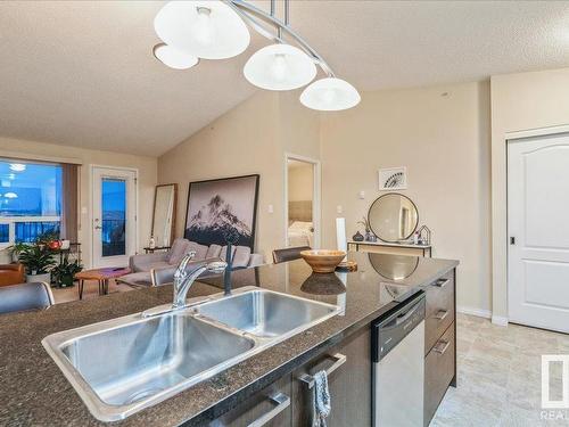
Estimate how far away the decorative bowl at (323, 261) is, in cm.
176.2
